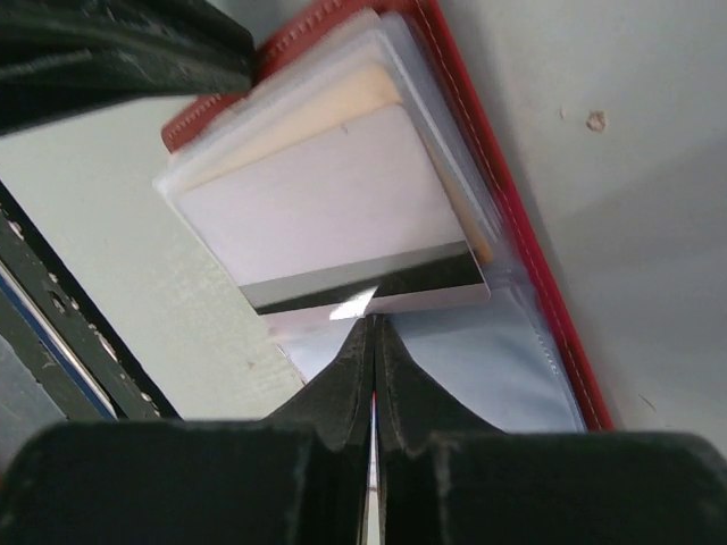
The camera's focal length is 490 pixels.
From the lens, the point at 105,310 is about 25.6 cm away.
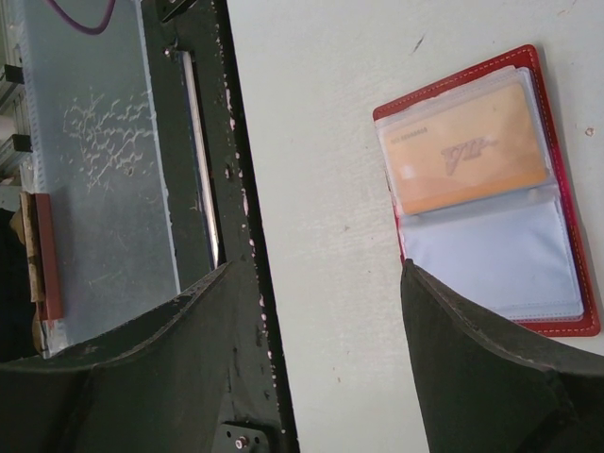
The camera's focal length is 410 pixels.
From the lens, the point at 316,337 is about 32.7 cm away.
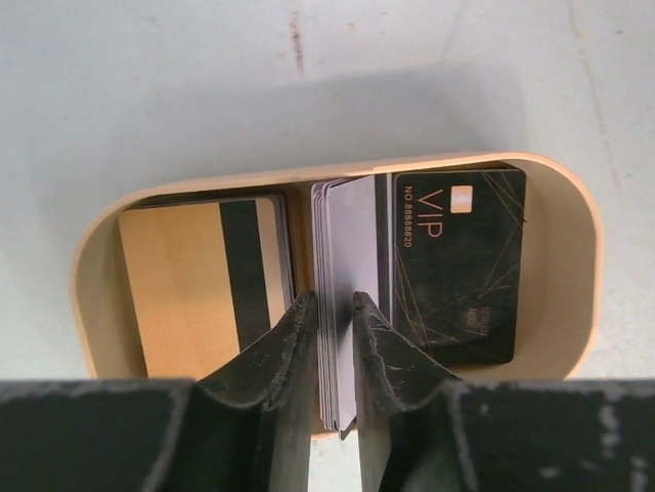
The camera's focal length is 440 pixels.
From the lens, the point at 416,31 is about 17.7 cm away.
